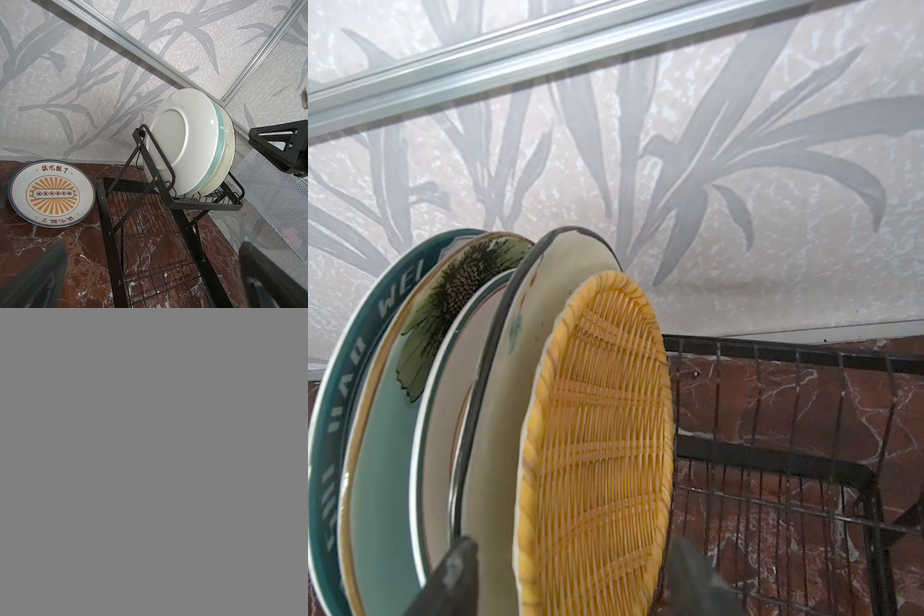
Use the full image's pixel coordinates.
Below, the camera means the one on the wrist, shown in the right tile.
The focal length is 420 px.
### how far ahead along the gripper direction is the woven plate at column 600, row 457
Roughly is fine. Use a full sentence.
The forward offset of the woven plate at column 600, row 457 from the gripper's fingertips along the gripper's pointing direction is 11 centimetres.

